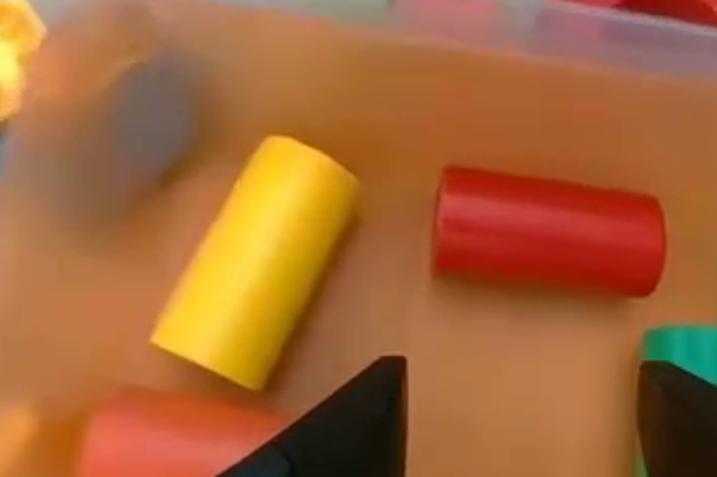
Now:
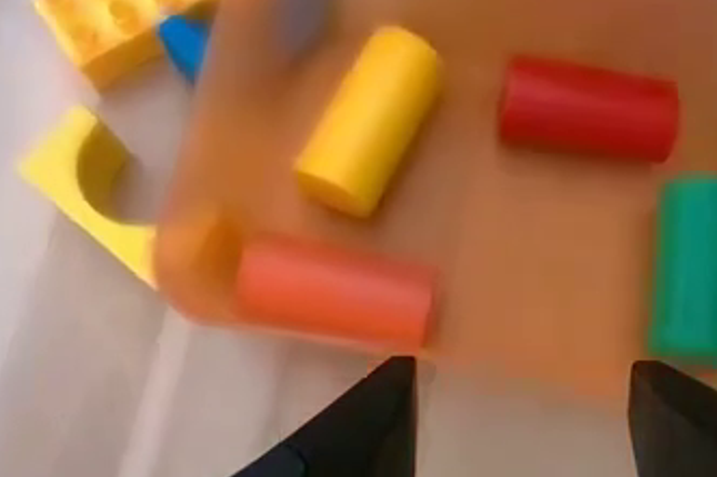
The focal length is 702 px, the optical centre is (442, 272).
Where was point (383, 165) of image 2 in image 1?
[275, 328]
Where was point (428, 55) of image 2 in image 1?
[334, 174]
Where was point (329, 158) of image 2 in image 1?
[196, 328]
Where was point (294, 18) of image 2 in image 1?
[153, 128]
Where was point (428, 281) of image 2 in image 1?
out of view
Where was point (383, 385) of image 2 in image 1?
on the gripper
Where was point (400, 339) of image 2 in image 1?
out of view
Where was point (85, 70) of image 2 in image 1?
out of view
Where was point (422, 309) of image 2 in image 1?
out of view
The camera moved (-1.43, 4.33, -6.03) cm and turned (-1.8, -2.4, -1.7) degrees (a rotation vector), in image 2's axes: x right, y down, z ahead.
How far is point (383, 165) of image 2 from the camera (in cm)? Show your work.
In image 1: (275, 328)
Lens distortion: small
Corrected for the turn = (275, 328) rotated by (1.8, 2.4, 1.7) degrees = (305, 301)
Disparity in y = 301 - 165 = 136 px
Pixels from centre = 301 - 272 = 29 px
Depth = (focal length × move down - pixels from centre × move ahead) / disparity = (702 × 4.33 - 29 × (-6.03)) / 136 = (3039.66 - (-174.87)) / 136 = 3214.53 / 136 = 23.6 cm
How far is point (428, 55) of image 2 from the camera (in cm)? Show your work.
In image 1: (334, 174)
Lens distortion: small
Corrected for the turn = (334, 174) rotated by (1.8, 2.4, 1.7) degrees = (367, 149)
Disparity in y = 149 - 55 = 94 px
Pixels from centre = 149 - 272 = -123 px
Depth = (focal length × move down - pixels from centre × move ahead) / disparity = (702 × 4.33 - (-123) × (-6.03)) / 94 = (3039.66 - 741.69) / 94 = 2297.97 / 94 = 24.4 cm
